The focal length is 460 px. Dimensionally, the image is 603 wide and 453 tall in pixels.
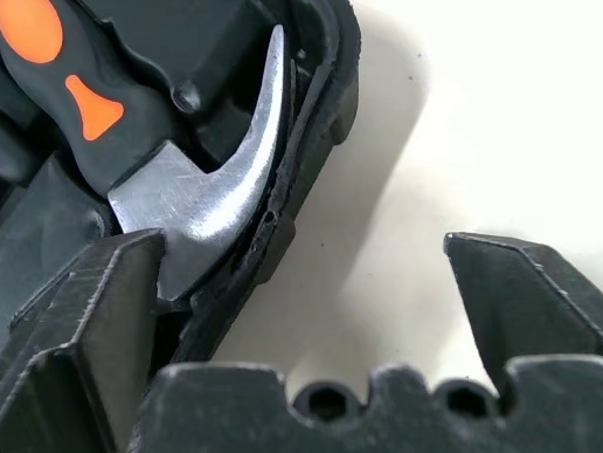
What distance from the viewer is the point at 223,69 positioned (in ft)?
0.409

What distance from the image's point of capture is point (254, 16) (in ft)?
0.417

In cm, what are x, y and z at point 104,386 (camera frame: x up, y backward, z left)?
(-2.2, -6.3, 2.7)

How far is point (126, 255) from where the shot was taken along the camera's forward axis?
0.076 meters

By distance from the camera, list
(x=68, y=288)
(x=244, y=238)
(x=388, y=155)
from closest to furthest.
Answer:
(x=68, y=288), (x=244, y=238), (x=388, y=155)

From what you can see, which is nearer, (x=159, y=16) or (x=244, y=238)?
(x=244, y=238)

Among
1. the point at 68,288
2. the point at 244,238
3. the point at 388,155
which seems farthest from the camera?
the point at 388,155

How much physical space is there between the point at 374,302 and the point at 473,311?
0.098 ft

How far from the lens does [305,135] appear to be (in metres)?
0.109

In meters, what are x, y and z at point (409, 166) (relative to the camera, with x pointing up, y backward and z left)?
(0.016, -0.129, -0.029)

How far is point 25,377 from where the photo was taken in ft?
0.174

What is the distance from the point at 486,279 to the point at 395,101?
0.065m

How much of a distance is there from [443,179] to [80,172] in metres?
0.100

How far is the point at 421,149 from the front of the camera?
130mm

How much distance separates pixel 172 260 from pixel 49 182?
0.048 m

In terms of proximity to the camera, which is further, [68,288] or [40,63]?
[40,63]

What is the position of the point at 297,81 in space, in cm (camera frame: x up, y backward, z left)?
(3.8, -12.2, 0.1)

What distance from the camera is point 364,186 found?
0.427ft

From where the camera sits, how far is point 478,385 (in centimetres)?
5.7

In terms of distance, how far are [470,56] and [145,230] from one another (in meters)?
0.101

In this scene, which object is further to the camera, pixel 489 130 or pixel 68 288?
pixel 489 130

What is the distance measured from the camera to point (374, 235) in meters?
0.125
